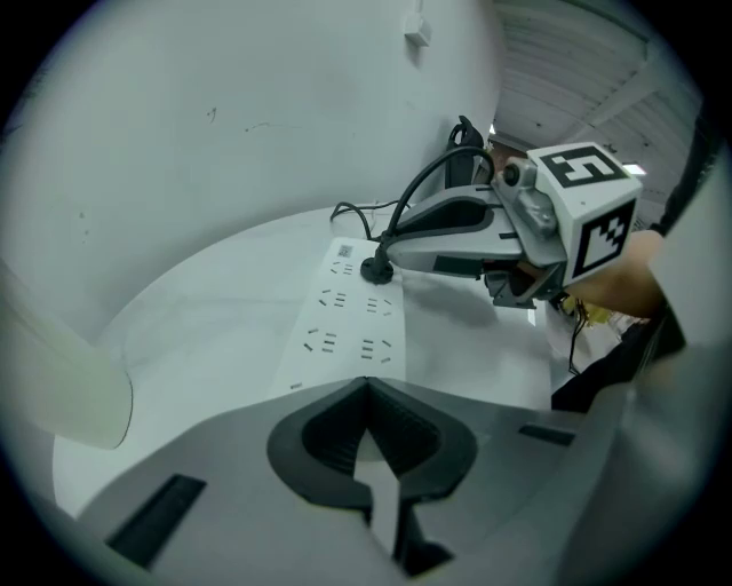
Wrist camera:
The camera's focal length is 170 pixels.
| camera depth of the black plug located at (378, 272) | 6.8 inches |
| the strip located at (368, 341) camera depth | 5.2 inches |
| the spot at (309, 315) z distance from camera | 5.5 inches |
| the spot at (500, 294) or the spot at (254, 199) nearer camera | the spot at (500, 294) |
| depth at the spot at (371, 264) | 7.0 inches |
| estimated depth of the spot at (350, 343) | 5.0 inches |
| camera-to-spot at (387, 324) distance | 5.7 inches |
